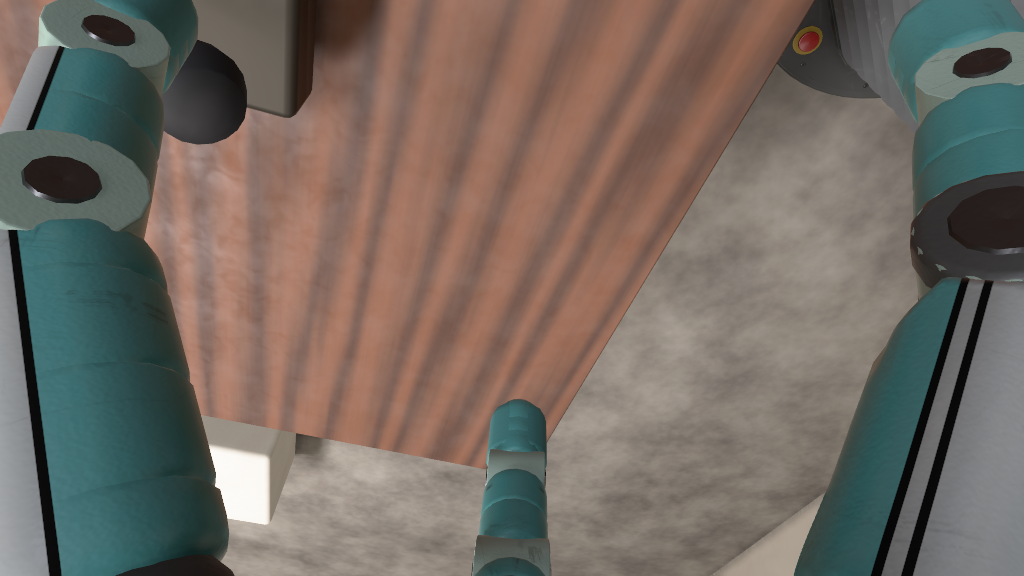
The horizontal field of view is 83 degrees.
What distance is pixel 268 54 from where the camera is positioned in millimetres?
380

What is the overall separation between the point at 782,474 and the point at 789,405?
0.488 metres

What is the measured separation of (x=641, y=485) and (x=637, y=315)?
1.058 meters

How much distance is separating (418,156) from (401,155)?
0.015m

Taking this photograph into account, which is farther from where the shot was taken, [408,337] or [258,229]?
[408,337]

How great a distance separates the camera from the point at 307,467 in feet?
8.366

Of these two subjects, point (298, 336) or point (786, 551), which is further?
point (786, 551)

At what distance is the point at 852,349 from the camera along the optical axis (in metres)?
1.874

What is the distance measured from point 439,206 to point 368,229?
0.078 metres

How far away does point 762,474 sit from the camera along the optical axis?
2.412 metres

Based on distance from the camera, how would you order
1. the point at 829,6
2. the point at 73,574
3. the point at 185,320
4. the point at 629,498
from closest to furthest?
1. the point at 73,574
2. the point at 185,320
3. the point at 829,6
4. the point at 629,498

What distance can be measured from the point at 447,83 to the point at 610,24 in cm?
13.3

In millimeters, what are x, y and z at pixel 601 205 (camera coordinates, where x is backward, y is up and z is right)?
(-537, 76, 83)

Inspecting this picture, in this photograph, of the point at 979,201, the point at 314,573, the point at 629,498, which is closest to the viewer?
the point at 979,201

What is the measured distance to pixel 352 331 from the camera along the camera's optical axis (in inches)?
26.46

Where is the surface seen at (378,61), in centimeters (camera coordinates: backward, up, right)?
(-45.5, 17.8, -10.5)

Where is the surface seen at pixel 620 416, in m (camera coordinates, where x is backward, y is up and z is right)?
(-2.182, -0.483, 0.408)

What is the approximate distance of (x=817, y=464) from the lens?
7.681ft

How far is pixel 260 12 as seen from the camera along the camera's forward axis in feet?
1.187

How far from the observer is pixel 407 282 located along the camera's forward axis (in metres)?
0.615

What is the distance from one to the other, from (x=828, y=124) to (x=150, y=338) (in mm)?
1562

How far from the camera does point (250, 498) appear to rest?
208.6 centimetres

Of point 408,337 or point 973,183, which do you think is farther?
point 408,337
